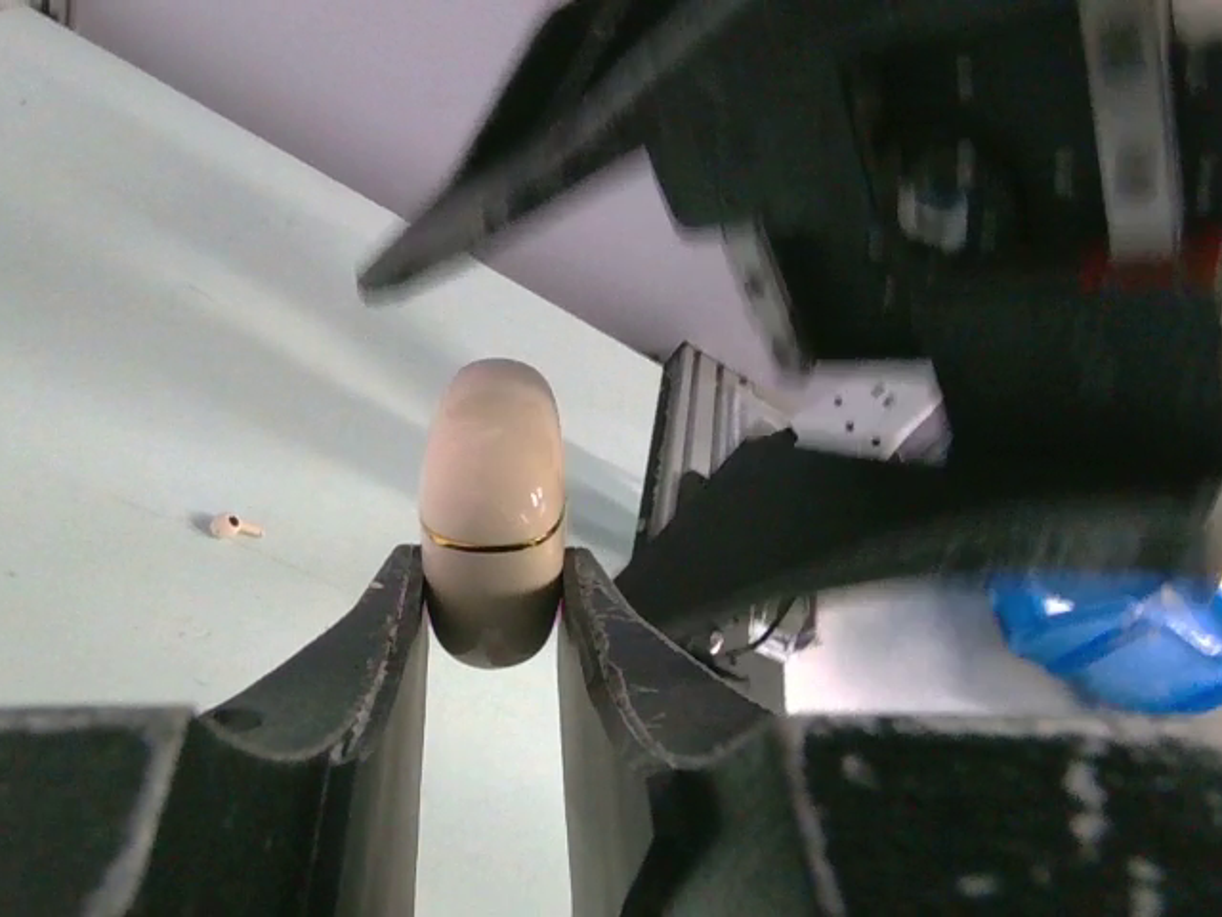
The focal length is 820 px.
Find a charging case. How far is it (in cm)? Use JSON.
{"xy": [493, 478], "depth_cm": 12.2}
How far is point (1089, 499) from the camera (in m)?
0.151
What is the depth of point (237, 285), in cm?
64.4
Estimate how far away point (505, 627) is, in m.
0.102
